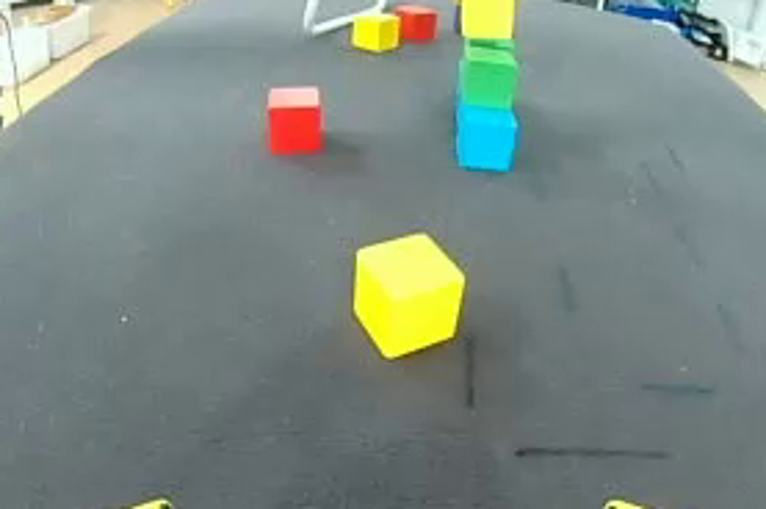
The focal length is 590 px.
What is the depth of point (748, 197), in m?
0.344
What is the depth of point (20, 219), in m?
0.267
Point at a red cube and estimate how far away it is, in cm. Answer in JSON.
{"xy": [297, 112], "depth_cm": 31.9}
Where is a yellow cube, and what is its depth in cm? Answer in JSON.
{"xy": [407, 283], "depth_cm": 20.4}
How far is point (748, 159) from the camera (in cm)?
39.5
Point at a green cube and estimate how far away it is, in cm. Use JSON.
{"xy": [488, 65], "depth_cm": 31.4}
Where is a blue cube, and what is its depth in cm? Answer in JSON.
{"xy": [488, 131], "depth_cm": 32.1}
